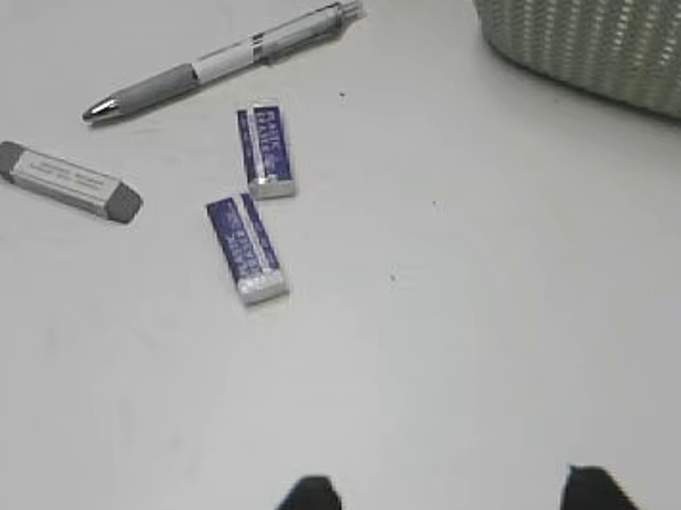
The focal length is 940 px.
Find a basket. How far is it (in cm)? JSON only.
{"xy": [630, 12], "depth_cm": 40.3}
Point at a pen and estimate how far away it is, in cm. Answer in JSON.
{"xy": [328, 22], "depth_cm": 46.4}
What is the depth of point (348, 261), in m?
0.412
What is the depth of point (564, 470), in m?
0.378
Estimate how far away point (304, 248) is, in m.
0.414
